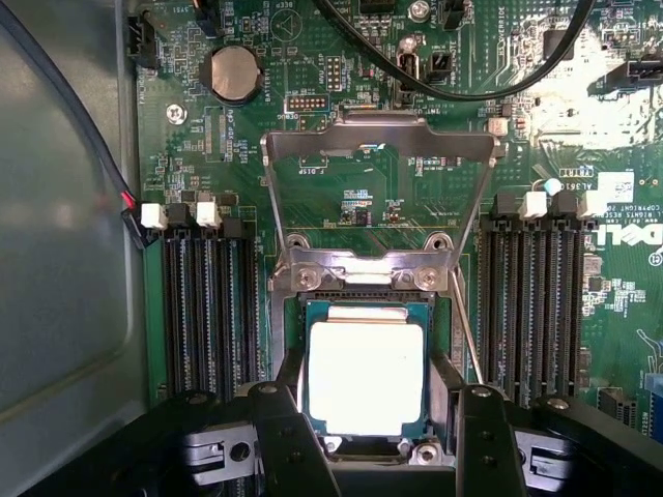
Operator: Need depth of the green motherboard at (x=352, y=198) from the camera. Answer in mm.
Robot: 161 millimeters from the camera.
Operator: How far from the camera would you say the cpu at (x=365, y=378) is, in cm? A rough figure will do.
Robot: Estimated at 15 centimeters.
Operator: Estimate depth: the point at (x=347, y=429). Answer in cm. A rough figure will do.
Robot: Roughly 15 centimeters from the viewpoint.
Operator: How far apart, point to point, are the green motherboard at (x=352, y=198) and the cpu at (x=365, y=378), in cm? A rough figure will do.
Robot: Looks like 7 centimeters.
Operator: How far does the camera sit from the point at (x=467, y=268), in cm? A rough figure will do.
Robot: It's about 16 centimeters away.
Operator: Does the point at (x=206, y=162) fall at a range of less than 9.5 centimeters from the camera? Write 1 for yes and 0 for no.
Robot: 0
